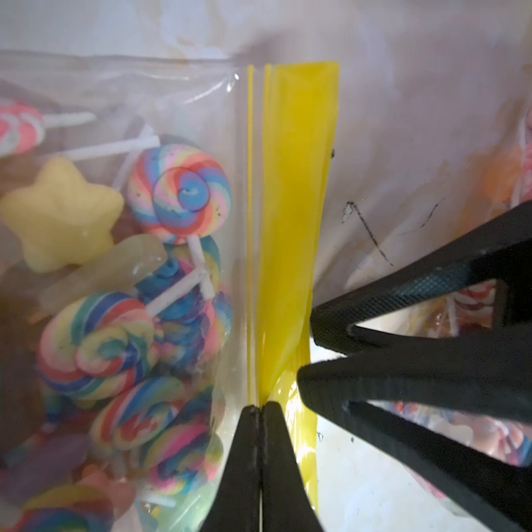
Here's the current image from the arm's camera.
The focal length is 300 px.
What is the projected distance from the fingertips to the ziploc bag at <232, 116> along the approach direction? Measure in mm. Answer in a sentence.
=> The gripper's remaining advance to be level with the ziploc bag at <232, 116> is 35 mm.
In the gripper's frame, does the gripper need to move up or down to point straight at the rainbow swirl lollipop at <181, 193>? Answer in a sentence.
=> In gripper coordinates, pointing straight at the rainbow swirl lollipop at <181, 193> requires the gripper to move up.
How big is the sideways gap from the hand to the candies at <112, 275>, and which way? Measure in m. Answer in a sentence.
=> In the left-right direction, the candies at <112, 275> is displaced from the claw by 0.035 m left.
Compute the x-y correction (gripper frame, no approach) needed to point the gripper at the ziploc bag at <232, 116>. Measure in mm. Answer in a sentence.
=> In gripper coordinates, pointing the fingers straight at the ziploc bag at <232, 116> calls for a shift of 7 mm left and 83 mm up.
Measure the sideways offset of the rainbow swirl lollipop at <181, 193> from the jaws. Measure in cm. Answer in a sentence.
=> The horizontal offset in the image from the tool tip to the rainbow swirl lollipop at <181, 193> is 2.0 cm left.
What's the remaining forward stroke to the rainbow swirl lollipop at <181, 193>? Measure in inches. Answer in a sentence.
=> The gripper's remaining advance to be level with the rainbow swirl lollipop at <181, 193> is 0.7 in.
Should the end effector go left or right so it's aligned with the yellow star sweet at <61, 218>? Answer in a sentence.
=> Relative to the gripper, the yellow star sweet at <61, 218> is on the left.
